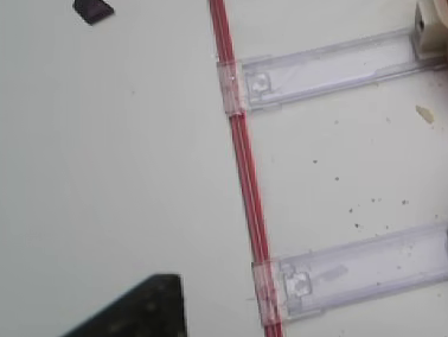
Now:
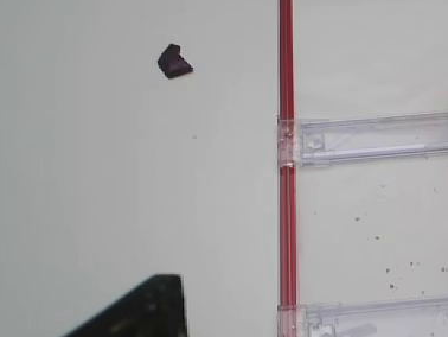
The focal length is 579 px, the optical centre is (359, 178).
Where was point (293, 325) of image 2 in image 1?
[269, 278]
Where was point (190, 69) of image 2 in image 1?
[111, 11]
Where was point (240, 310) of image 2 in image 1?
[216, 269]
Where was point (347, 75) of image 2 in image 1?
out of view
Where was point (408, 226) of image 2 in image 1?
[366, 162]
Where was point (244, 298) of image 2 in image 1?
[218, 257]
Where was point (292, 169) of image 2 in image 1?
[241, 116]
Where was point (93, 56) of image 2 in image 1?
[2, 7]
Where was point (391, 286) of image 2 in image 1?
[356, 225]
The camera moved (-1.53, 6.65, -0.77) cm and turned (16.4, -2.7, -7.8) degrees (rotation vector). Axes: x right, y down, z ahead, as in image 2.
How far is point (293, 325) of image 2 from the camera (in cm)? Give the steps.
In image 1: (269, 278)
Lens distortion: small
Without the rotation = (269, 278) rotated by (-16.4, 2.7, 7.8) degrees = (264, 448)
Shift in y = 448 - 325 = 123 px
Pixels from centre = 448 - 178 = 270 px
Depth = (focal length * move down - pixels from centre * move ahead) / shift = (579 * 6.65 - 270 * (-0.77)) / 123 = (3850.35 - (-207.9)) / 123 = 4058.25 / 123 = 33.0 cm
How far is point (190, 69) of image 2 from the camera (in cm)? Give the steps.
In image 1: (111, 11)
Lens distortion: small
Without the rotation = (111, 11) rotated by (-16.4, 2.7, 7.8) degrees = (166, 154)
Shift in y = 154 - 69 = 85 px
Pixels from centre = 154 - 178 = -24 px
Depth = (focal length * move down - pixels from centre * move ahead) / shift = (579 * 6.65 - (-24) * (-0.77)) / 85 = (3850.35 - 18.48) / 85 = 3831.87 / 85 = 45.1 cm
